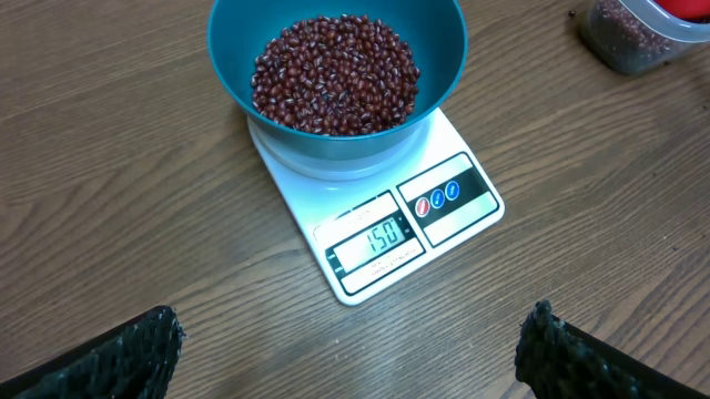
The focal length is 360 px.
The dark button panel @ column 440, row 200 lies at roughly 281 mm from the camera.
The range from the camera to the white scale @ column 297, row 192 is 273 mm.
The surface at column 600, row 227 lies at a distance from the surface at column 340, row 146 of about 240 mm.
